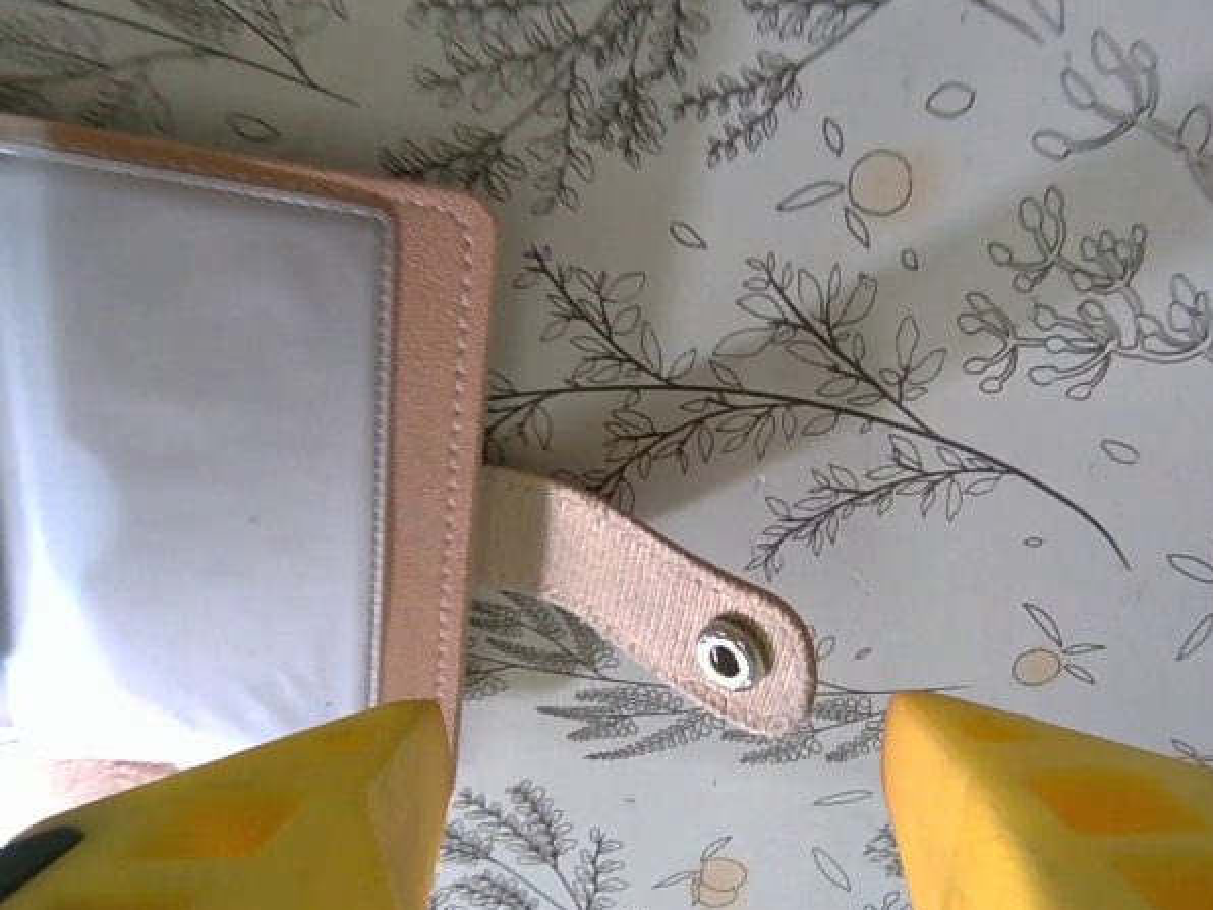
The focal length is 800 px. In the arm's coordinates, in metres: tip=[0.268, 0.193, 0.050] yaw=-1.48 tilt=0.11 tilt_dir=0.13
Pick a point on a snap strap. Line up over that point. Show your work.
Snap strap: at (672, 628)
Spot straight below the gripper: (665, 630)
Offset right in the picture ≈ 0.001 m
Offset up in the picture ≈ 0.000 m
Picture right, in the arm's axes = (cos(yaw), sin(yaw)) = (cos(-1.48), sin(-1.48)) = (0.091, -0.996)
Picture up, in the arm's axes = (-sin(yaw), cos(yaw)) = (0.996, 0.091)
Move = offset right * picture right + offset up * picture up = 0.001 * (0.091, -0.996) + 0.000 * (0.996, 0.091) = (0.000, -0.001) m
New position = tip + move = (0.268, 0.193) + (0.000, -0.001) = (0.268, 0.192) m
Distance to move = sqrt(0.000^2 + (-0.001)^2) = 0.001 m
Lined up before moving (within 0.02 m)? 0.001 < 0.02, so yes
